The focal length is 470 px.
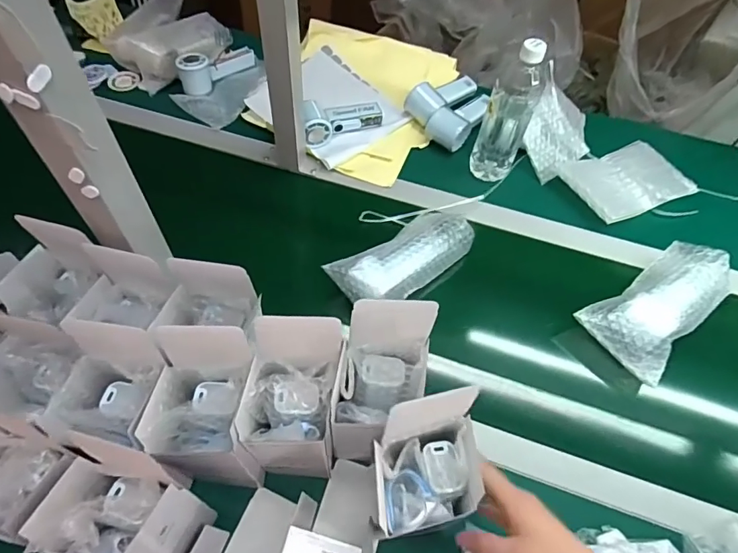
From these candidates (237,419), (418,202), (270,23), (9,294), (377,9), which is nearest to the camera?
(237,419)

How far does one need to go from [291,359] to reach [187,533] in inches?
7.69

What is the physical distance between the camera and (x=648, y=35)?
1.52 m

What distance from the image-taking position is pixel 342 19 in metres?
1.79

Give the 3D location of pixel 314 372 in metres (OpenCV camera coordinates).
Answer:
(-0.049, 0.084, 0.411)

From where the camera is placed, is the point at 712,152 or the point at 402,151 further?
the point at 712,152

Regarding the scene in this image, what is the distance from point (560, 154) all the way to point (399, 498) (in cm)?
62.5

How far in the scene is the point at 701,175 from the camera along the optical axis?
870 mm

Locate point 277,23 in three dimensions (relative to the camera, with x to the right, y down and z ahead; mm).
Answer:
(-112, -306, 565)

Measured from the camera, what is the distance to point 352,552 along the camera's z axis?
1.422ft

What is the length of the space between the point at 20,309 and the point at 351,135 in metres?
0.55

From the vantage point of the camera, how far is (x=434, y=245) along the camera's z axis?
0.65m

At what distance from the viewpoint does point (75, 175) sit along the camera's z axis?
13.06 inches

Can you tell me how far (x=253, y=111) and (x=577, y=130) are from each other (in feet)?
1.83

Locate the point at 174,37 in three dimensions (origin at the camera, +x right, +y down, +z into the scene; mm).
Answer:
(-364, -446, 862)

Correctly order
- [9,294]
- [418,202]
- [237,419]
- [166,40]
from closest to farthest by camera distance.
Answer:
[237,419], [9,294], [418,202], [166,40]

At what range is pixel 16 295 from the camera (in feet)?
1.42

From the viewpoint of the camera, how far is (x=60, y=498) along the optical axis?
13.24 inches

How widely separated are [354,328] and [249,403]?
0.351ft

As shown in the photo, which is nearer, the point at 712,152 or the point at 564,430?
the point at 712,152

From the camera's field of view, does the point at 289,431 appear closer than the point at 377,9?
Yes

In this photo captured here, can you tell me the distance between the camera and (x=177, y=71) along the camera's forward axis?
2.740 ft

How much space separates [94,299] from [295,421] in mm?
216
